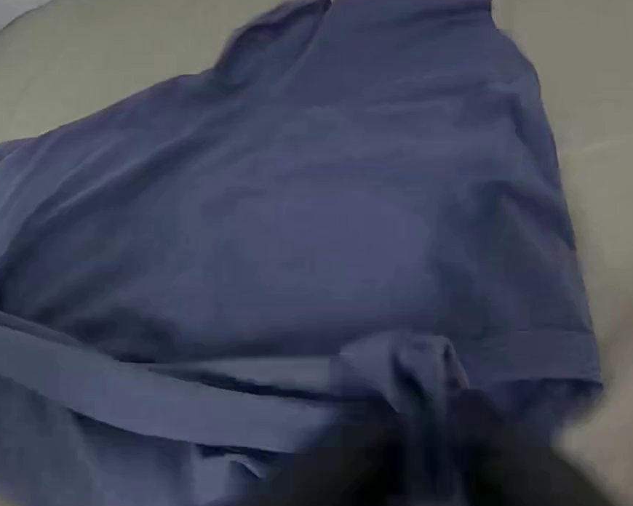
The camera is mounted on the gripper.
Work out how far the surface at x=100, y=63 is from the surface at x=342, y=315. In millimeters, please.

438 mm

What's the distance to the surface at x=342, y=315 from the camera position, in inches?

Depth: 6.9 in.

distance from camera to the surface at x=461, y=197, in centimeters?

Looks like 17.3 cm.

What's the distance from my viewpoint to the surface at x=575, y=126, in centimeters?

Close to 17.5 cm.

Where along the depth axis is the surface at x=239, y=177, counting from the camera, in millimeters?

Estimated at 230 mm.

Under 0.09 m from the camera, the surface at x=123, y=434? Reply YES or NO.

NO

